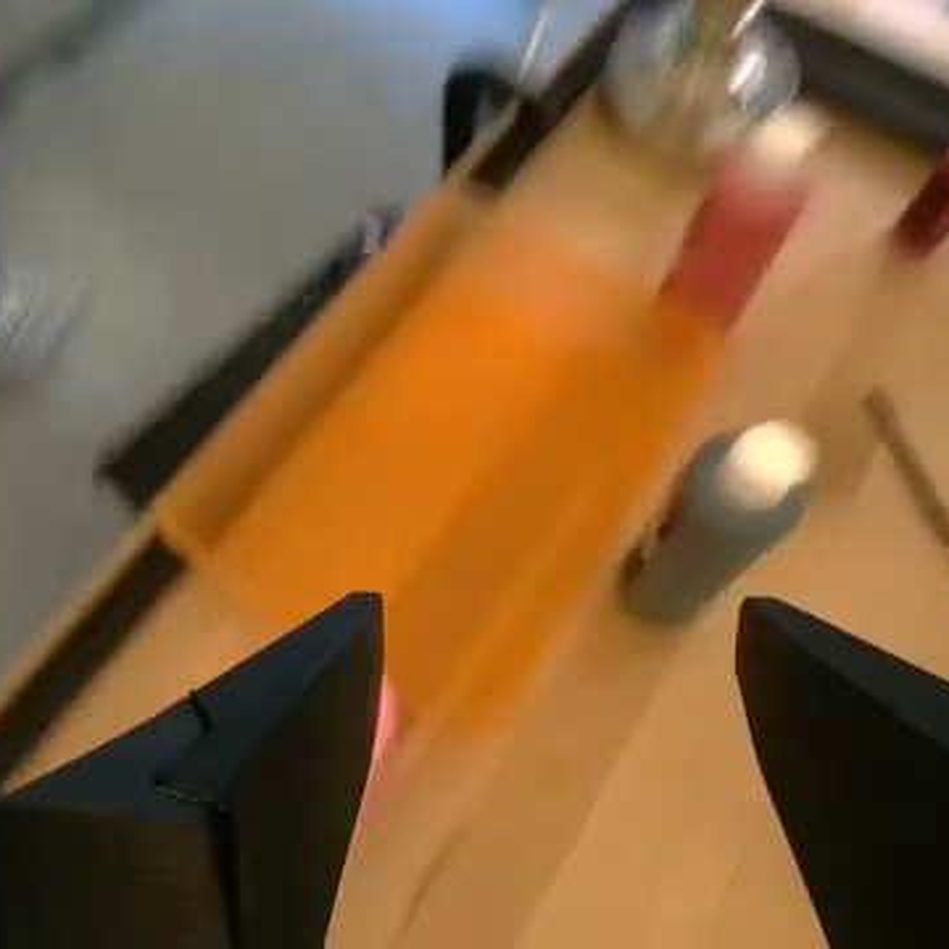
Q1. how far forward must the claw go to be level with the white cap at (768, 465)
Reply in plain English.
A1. 204 millimetres forward.

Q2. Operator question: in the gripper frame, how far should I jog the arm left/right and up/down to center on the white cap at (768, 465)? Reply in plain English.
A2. Move 96 millimetres to the right and 46 millimetres down.

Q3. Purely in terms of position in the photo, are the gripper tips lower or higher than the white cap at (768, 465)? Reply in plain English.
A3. In the photo, the gripper tips appear lower than the white cap at (768, 465).

